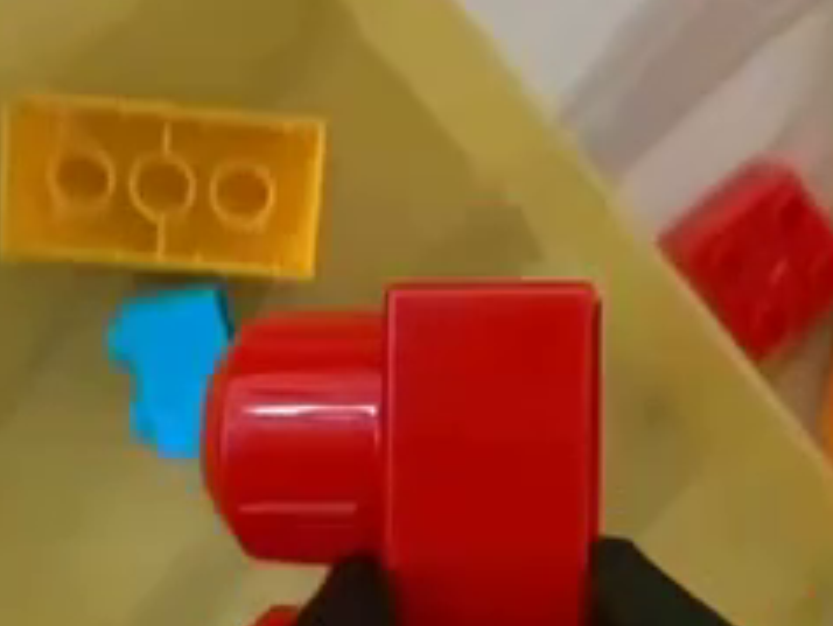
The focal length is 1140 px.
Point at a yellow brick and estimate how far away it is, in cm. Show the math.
Pixel: (166, 187)
Edges: (152, 269), (165, 102)
Size in the image = √((165 − 152)² + (269 − 102)²) = 168 px
Physical size ≈ 3.4 cm
Distance from the camera = focal length × physical size / size in the image = 1140 × 3.4 / 168 = 23.1 cm
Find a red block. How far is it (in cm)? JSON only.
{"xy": [439, 529], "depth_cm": 10.1}
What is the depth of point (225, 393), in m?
0.111
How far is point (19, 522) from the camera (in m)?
0.271
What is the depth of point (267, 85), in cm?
25.0
